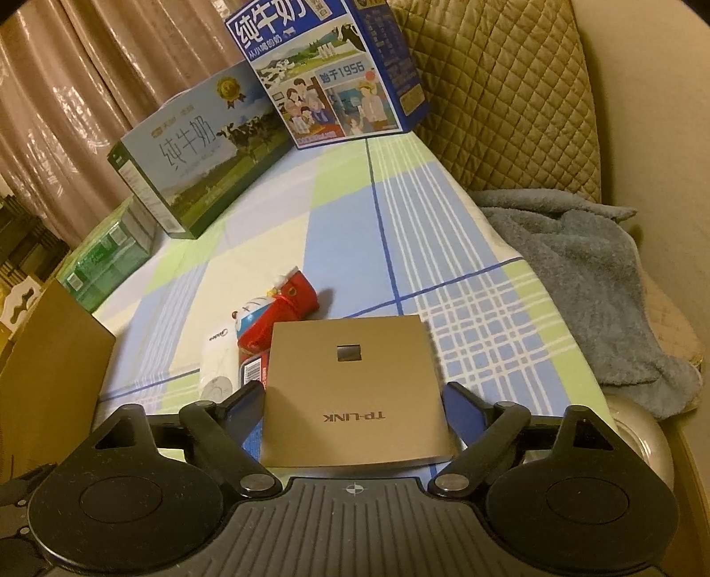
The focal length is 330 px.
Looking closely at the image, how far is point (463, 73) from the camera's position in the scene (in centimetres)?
41.7

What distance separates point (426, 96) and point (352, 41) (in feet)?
0.554

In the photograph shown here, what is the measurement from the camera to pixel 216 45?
931mm

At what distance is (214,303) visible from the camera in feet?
1.041

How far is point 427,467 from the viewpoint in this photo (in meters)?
0.124

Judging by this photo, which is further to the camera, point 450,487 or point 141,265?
point 141,265

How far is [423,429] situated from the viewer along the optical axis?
0.415 feet

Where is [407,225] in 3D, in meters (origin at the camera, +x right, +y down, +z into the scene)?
(0.043, -0.069, 0.271)

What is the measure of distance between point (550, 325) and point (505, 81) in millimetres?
500

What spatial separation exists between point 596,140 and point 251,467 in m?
0.750

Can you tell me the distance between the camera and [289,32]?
33.3 centimetres

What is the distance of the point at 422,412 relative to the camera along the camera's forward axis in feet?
0.431

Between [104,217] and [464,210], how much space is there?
1860 millimetres

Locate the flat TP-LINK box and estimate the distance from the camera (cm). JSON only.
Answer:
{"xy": [355, 391], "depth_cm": 13.9}

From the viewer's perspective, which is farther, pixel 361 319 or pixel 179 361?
pixel 179 361

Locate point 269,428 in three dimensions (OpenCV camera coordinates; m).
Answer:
(-0.035, 0.050, 0.127)

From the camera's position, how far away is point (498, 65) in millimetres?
410

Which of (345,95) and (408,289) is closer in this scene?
(408,289)
